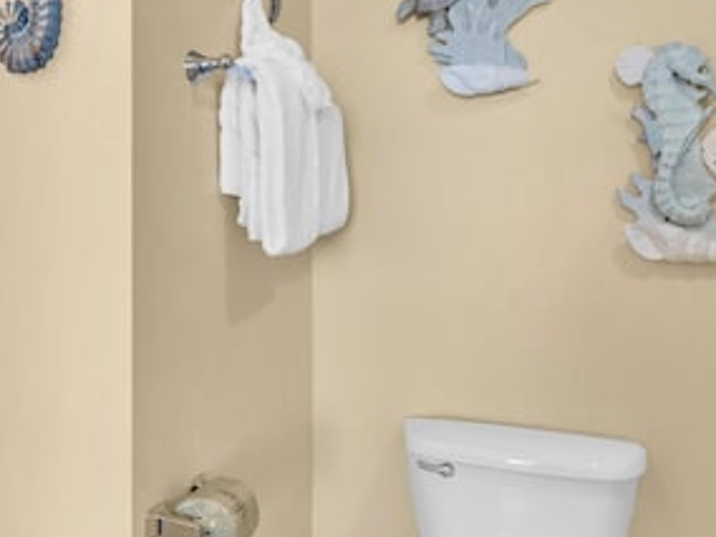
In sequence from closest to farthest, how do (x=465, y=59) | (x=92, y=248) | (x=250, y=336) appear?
(x=92, y=248) → (x=250, y=336) → (x=465, y=59)

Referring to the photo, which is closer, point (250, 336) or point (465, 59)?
point (250, 336)

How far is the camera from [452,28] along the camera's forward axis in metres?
1.79

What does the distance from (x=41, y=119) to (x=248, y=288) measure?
0.60 metres

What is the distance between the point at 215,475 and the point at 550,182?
3.41 feet

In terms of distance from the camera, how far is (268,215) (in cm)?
132

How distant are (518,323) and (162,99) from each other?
1066 millimetres

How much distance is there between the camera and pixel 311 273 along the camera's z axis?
191cm

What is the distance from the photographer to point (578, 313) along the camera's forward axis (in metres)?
1.78

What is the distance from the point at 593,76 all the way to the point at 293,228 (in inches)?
32.2

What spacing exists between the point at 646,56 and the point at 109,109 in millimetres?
1217

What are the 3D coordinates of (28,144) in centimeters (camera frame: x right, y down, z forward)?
(-57, -21, 108)

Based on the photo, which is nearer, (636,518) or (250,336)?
(250,336)

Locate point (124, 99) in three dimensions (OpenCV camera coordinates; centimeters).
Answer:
(-37, -27, 102)

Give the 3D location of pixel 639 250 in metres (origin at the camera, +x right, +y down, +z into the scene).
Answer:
(0.58, -0.04, 1.72)

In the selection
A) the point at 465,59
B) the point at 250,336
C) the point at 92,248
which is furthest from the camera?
the point at 465,59

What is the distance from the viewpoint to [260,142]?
1.32 metres

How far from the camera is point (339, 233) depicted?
190 centimetres

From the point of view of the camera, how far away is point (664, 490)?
1768 millimetres

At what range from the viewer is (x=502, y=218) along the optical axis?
5.94ft

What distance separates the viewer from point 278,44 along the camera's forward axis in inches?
56.6

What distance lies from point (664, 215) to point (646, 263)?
11 cm

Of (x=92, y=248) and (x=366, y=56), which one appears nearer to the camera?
(x=92, y=248)
